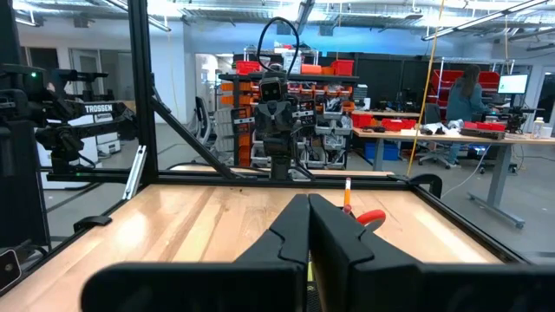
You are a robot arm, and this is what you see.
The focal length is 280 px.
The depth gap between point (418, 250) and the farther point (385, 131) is 195.2 centimetres.
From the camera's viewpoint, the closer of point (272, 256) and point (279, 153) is point (272, 256).
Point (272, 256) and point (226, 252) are 43.5 centimetres apart.
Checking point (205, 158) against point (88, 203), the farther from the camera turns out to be point (88, 203).
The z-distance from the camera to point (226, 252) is 46.4 centimetres.
